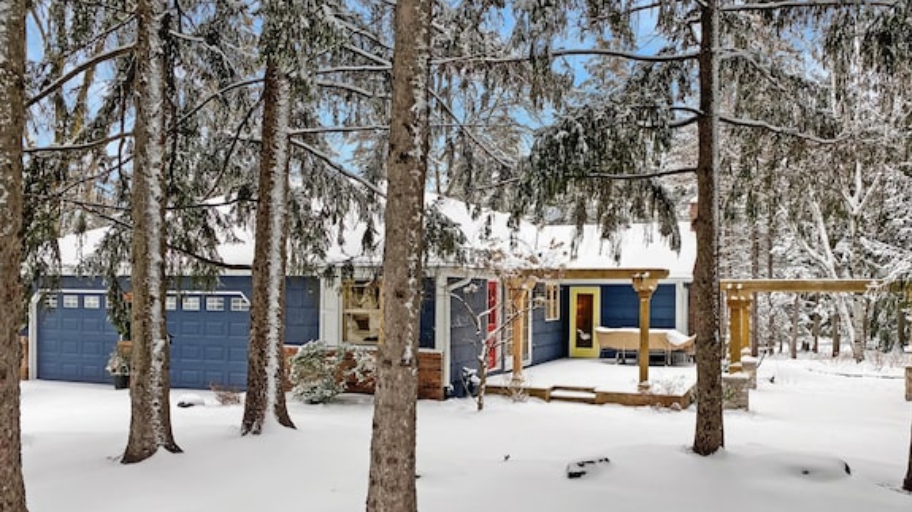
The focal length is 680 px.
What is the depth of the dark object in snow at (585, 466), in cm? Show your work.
Edges: (565, 473), (609, 459)
Actual size ≈ 43.8 cm
Size in the image = √((609 - 565)² + (473 - 459)²) = 46 px
Distance = focal length · actual size / size in the image = 680 · 43.8 / 46 = 647.5 cm
